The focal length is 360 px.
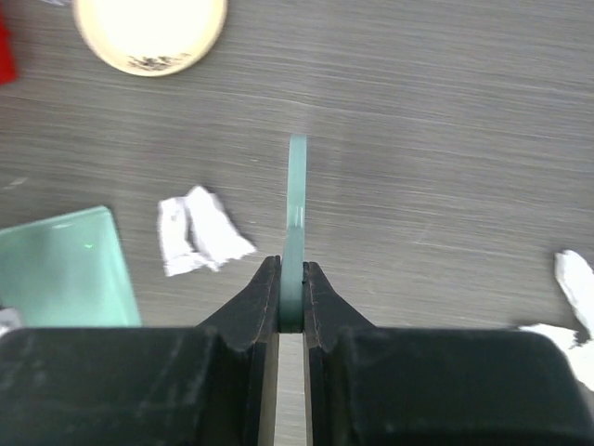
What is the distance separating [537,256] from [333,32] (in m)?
0.315

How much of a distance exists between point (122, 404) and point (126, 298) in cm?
39.3

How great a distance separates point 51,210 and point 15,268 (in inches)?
2.89

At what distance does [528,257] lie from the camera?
1.232 ft

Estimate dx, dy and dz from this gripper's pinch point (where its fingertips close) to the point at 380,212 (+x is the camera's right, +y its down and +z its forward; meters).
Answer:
(0.087, -0.029, 0.227)

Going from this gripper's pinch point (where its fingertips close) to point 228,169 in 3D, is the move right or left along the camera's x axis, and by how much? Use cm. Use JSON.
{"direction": "left", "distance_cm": 6.9}

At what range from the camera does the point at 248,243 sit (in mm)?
376

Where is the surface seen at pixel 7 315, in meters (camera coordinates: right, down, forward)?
(-0.213, 0.068, 0.264)

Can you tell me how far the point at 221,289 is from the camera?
379mm

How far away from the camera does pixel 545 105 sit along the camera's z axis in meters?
0.373

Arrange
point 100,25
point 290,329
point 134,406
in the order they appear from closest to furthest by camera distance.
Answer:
1. point 134,406
2. point 290,329
3. point 100,25

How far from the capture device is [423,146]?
1.230 ft

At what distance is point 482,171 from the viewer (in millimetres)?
375

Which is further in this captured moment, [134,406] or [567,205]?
[567,205]

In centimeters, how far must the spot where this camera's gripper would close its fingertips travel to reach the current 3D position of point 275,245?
23.0

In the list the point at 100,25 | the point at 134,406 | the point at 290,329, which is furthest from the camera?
the point at 100,25

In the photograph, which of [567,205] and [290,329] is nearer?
[290,329]

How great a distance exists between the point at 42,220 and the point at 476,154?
46.1 cm

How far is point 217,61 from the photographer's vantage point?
0.376 metres

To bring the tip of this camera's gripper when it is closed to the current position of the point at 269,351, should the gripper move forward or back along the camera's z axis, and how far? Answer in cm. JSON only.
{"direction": "back", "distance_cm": 6.6}

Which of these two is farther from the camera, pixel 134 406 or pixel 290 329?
pixel 290 329

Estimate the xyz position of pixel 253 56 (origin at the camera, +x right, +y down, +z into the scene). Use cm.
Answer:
(-4.6, -17.2, 37.5)

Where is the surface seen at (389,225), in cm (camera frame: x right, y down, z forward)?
(9.4, 0.3, 37.7)

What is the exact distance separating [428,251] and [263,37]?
0.280 meters

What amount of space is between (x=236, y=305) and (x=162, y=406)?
0.064 meters

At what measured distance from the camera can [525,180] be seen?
0.375 metres

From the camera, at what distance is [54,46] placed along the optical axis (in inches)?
14.86
